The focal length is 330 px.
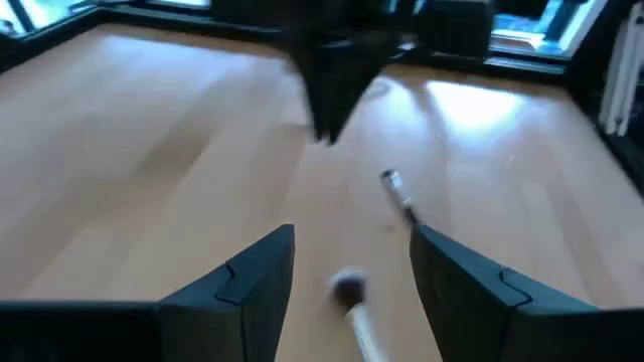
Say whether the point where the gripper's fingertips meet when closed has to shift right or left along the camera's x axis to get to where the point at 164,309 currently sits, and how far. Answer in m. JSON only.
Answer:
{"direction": "left", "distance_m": 0.028}

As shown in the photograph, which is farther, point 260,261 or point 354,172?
point 354,172

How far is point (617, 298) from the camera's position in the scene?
0.23 metres

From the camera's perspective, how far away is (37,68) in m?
0.40

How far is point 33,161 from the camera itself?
288 millimetres

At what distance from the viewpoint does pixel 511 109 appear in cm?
40.7

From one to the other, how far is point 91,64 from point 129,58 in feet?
0.15

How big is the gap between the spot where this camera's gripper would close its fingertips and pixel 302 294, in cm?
12.3

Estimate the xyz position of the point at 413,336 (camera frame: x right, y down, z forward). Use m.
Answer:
(0.055, 0.095, 0.203)

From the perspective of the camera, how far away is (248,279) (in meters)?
0.07

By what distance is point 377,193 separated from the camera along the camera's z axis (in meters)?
0.29

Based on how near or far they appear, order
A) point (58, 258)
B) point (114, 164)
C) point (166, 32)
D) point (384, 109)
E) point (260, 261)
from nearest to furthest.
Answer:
point (260, 261) < point (58, 258) < point (114, 164) < point (384, 109) < point (166, 32)

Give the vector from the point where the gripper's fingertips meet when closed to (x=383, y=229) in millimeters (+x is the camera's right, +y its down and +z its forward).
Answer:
(37, 17, 151)

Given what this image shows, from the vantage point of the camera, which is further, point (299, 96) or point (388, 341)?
point (299, 96)

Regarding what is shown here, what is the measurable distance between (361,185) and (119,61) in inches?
14.61

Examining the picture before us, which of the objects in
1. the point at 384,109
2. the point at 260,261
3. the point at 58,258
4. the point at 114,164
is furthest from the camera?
the point at 384,109

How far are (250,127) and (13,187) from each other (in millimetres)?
204

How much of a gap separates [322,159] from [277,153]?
0.04 meters

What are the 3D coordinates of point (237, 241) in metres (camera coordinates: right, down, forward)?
(-0.065, 0.043, 0.243)

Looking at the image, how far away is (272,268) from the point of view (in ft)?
0.25

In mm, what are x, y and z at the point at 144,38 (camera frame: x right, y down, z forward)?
(-270, -218, 483)

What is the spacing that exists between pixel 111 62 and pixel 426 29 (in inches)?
16.65

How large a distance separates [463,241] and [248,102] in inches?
10.70

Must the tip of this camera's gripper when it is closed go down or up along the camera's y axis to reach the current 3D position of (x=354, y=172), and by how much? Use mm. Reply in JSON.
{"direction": "up", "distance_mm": 30}

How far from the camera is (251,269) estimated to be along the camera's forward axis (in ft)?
0.24

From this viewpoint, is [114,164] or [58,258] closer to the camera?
[58,258]

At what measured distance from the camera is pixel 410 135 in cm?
35.2
